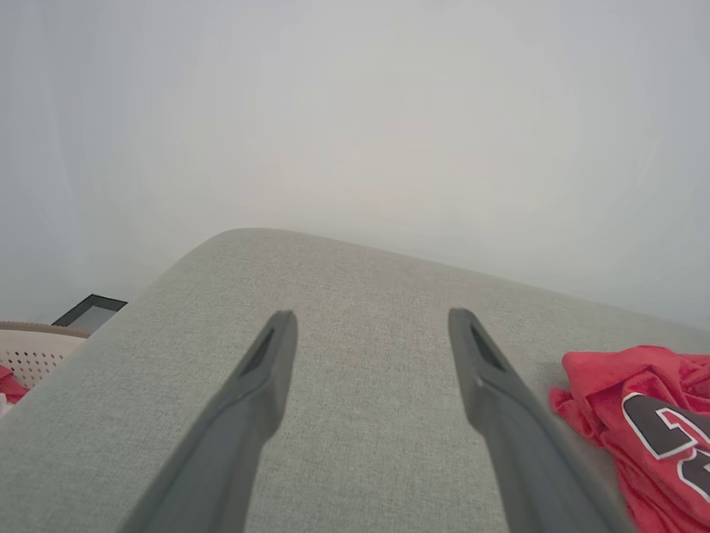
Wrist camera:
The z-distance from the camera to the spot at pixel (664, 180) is 57 cm.
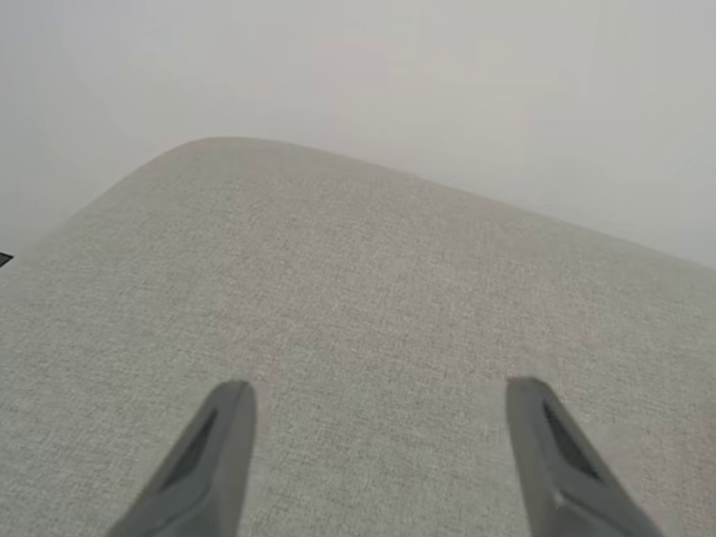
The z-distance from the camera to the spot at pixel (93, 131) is 70 cm.
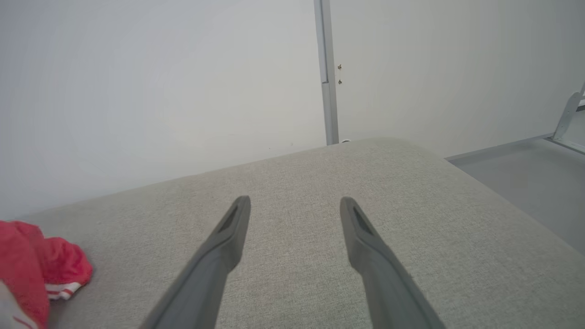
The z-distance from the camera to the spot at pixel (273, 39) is 53 cm.
